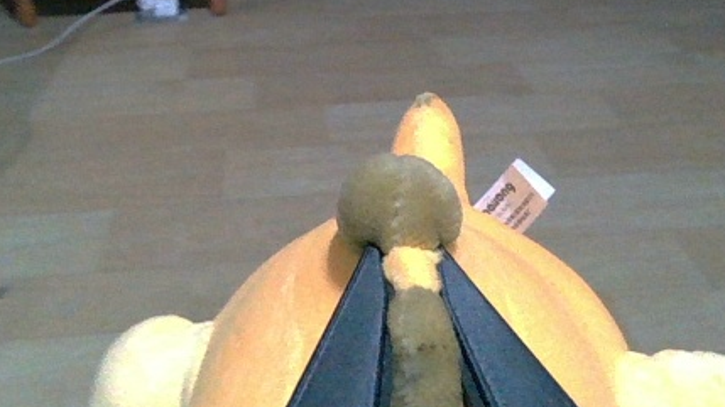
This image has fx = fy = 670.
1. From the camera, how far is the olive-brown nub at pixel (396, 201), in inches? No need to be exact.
4 inches
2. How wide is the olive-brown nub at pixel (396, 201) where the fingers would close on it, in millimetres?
18 millimetres
